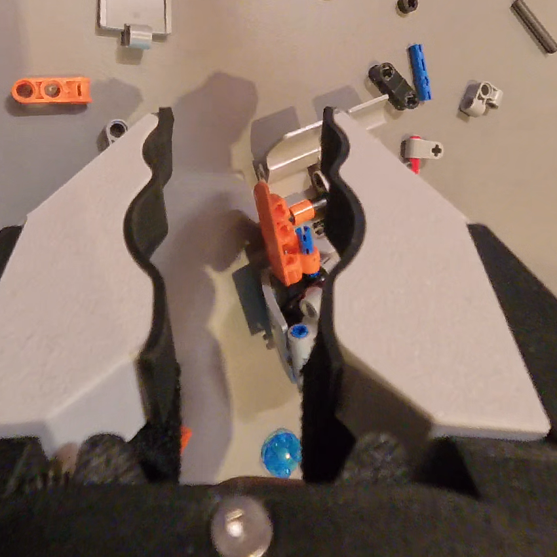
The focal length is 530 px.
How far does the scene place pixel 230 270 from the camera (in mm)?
198

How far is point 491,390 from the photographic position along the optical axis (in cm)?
7.2

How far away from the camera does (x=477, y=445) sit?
6.8 centimetres

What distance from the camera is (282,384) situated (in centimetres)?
21.6

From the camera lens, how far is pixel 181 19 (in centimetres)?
17.0

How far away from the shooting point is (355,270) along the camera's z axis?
0.086 meters

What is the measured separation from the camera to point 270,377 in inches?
8.41

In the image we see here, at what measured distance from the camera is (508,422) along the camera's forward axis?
70mm
